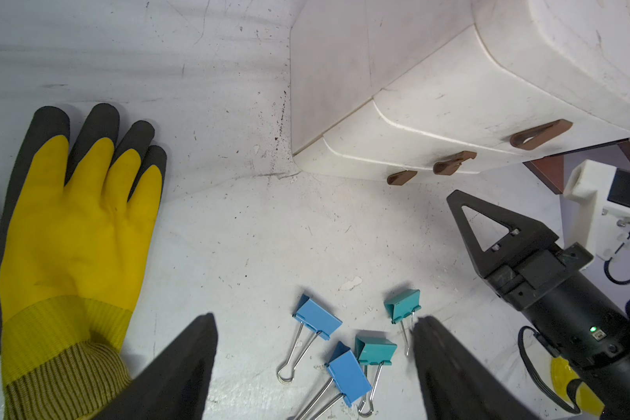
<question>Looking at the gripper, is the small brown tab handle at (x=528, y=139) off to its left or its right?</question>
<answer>Right.</answer>
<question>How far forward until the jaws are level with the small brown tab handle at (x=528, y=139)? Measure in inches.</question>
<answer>5.8 inches.</answer>
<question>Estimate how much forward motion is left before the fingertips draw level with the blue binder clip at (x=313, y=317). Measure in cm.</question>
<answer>13.4 centimetres.</answer>
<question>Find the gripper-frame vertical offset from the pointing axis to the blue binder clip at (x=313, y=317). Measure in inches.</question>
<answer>6.7 inches down.</answer>
